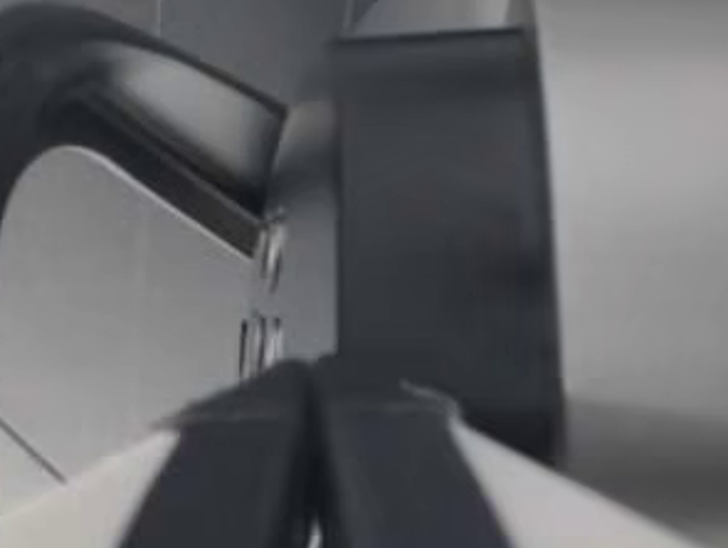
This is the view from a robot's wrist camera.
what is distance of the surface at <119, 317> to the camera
approx. 17.9 inches
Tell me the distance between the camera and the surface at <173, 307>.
approx. 17.9 inches
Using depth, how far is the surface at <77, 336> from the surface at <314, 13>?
approx. 4.7 inches
